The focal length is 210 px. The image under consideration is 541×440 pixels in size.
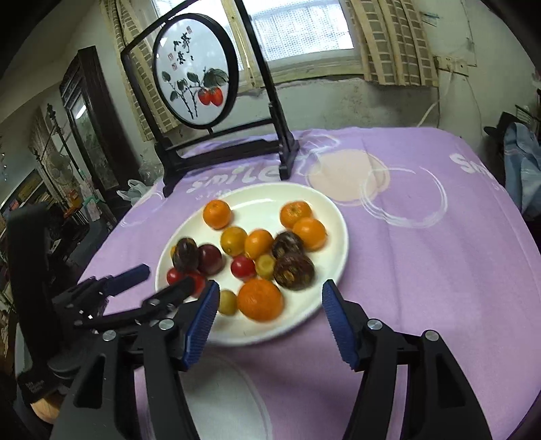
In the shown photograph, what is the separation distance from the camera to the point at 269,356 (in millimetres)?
177

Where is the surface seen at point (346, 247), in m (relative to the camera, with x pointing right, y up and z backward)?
(0.076, -0.017, -0.202)

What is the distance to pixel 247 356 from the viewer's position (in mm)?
182

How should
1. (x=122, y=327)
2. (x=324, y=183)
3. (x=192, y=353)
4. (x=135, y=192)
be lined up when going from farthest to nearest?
(x=135, y=192)
(x=324, y=183)
(x=122, y=327)
(x=192, y=353)

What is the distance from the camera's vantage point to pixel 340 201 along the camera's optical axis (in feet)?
0.99

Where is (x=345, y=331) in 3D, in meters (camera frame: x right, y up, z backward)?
(0.032, -0.044, -0.080)

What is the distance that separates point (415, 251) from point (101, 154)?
6.020ft

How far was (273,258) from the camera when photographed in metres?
0.23

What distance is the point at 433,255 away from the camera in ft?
0.61

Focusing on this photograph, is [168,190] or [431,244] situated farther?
[168,190]

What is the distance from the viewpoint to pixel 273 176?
41.2 centimetres

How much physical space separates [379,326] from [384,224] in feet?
0.67

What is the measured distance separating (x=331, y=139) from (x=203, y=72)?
0.33 m

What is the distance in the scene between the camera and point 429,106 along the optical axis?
0.64 m

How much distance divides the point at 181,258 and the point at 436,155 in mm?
473

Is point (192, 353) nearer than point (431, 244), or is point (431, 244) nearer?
point (192, 353)

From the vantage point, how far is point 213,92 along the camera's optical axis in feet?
1.13
